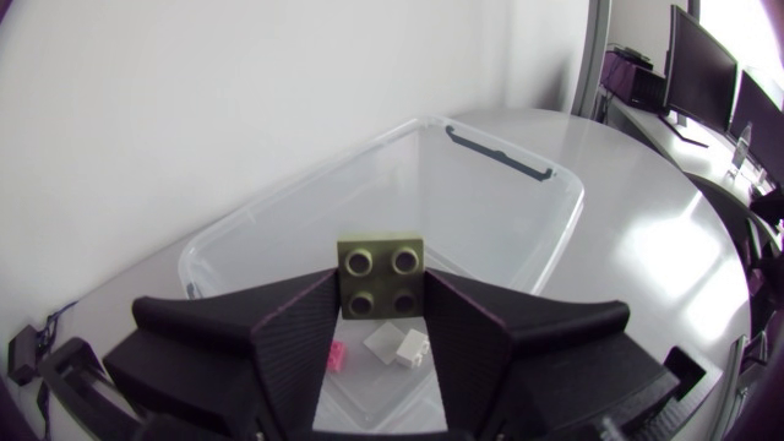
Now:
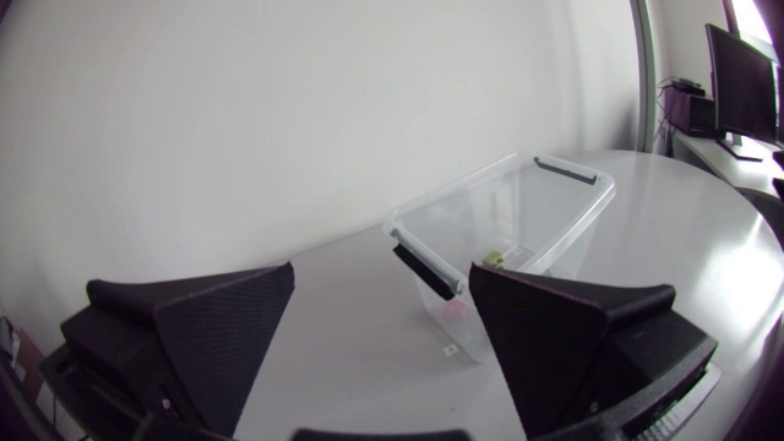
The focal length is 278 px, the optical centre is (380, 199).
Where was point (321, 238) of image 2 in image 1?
[175, 230]
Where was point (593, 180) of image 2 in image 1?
[545, 175]
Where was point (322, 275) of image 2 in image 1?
[173, 286]
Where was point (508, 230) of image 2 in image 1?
[403, 228]
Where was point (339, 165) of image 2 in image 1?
[180, 138]
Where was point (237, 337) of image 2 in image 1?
on the gripper
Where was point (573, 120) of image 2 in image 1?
[497, 73]
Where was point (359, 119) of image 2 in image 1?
[201, 72]
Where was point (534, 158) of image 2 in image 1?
[446, 128]
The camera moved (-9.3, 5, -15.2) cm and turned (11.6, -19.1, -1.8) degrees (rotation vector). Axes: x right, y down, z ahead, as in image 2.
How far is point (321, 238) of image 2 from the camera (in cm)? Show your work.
Match in image 1: (175, 230)
Lens distortion: too large to triangulate
Depth ~ 65.3 cm
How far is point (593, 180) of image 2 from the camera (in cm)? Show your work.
Match in image 1: (545, 175)
Lens distortion: too large to triangulate
Depth ~ 31.4 cm
